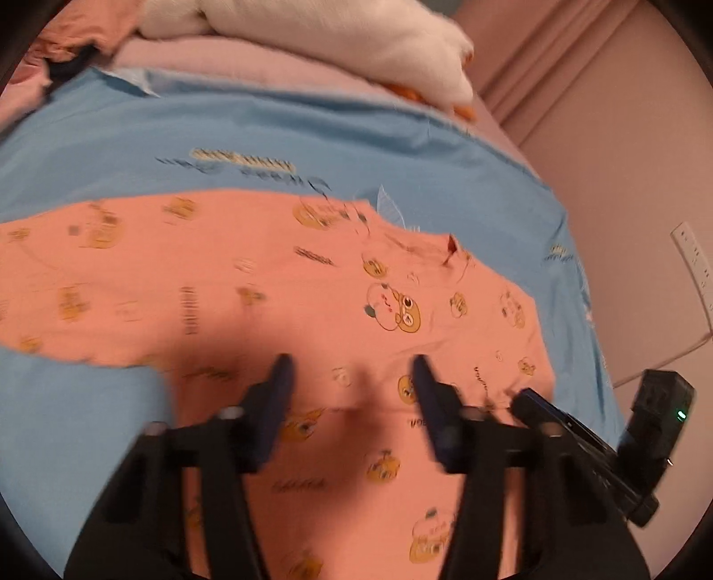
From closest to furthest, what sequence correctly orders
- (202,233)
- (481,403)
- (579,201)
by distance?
(202,233) < (481,403) < (579,201)

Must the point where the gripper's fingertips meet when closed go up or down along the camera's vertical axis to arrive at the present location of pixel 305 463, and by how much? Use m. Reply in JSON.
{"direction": "down", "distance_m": 0.060}

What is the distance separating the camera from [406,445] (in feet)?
0.52

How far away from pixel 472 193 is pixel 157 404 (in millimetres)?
430

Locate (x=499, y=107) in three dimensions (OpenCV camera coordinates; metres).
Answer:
(0.640, -0.829, 0.903)

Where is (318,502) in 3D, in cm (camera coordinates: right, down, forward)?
(-2.1, 11.7, 11.8)

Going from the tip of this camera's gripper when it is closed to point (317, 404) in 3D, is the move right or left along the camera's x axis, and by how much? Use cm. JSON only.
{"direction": "left", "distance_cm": 2.3}

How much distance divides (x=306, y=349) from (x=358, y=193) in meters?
0.17

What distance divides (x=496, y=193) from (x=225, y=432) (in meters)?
0.46

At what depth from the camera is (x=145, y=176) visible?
16.7 centimetres

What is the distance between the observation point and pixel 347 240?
0.22 m

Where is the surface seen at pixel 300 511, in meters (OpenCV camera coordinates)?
(-0.031, 0.119, 0.111)

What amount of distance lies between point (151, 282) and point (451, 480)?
0.24 meters

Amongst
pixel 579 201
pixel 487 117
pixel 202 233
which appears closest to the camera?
pixel 202 233

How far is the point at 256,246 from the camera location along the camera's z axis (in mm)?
180

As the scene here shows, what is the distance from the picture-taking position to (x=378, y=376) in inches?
6.96

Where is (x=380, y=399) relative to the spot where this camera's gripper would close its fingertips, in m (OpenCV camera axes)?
(0.015, 0.035, 0.038)

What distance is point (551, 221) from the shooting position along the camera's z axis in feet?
1.50

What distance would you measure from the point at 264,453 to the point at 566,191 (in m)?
1.35

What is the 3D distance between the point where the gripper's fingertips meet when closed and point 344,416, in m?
0.05

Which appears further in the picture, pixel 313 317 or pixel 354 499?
pixel 313 317

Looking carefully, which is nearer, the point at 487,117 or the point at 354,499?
the point at 354,499

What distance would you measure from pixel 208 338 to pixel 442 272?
8.24 inches

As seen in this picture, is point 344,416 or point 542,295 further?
point 542,295

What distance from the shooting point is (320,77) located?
26.7cm

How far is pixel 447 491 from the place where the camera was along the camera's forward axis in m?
0.15

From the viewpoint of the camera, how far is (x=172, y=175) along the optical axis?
0.592 ft
